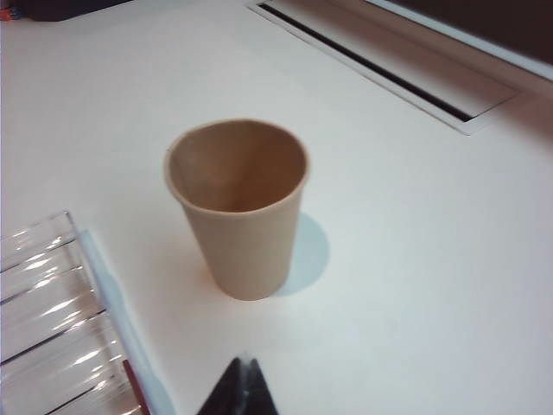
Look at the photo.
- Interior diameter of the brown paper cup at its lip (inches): 2.7
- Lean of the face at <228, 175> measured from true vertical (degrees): 5
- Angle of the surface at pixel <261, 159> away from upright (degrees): 8
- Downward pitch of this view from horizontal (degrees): 47
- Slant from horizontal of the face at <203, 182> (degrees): 85
